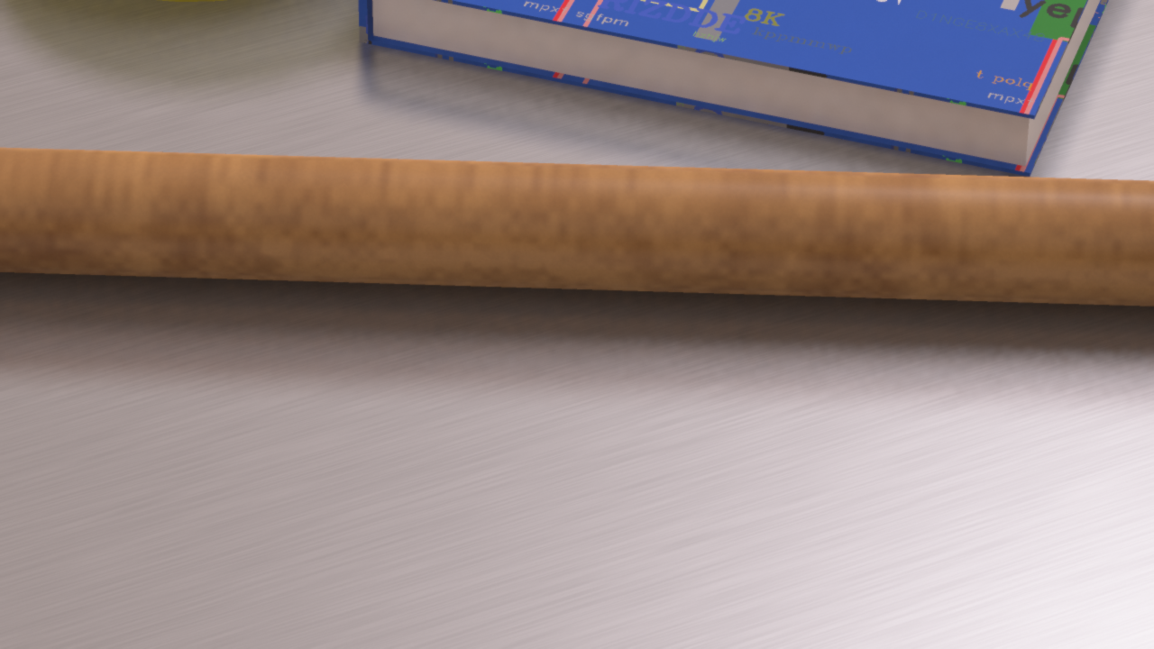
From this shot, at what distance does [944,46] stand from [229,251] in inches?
6.36

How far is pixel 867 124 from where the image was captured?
963mm

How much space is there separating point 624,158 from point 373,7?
2.73 inches

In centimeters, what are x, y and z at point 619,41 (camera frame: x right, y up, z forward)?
(0.9, 6.0, 97.2)

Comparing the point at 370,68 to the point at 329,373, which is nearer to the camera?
the point at 329,373

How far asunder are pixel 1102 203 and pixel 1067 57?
8.1 cm

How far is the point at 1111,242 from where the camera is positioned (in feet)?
2.964

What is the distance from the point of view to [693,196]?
2.978 feet

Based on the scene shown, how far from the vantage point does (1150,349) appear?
91.0 cm

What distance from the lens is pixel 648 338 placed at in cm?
91.2

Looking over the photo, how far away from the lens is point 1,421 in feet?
2.923

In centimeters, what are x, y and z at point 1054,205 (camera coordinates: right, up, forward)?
(9.4, 2.4, 90.6)

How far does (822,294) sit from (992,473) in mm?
58

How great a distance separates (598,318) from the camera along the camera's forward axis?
917 mm

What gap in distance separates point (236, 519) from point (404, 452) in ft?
0.121

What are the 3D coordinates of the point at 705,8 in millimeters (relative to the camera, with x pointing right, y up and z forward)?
(27, 67, 975)

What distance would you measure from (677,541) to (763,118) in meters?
0.136

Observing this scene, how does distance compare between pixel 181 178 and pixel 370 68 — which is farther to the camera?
pixel 370 68

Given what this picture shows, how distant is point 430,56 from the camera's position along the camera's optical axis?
988mm

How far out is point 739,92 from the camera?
3.180 ft

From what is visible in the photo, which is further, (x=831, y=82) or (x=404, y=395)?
(x=831, y=82)
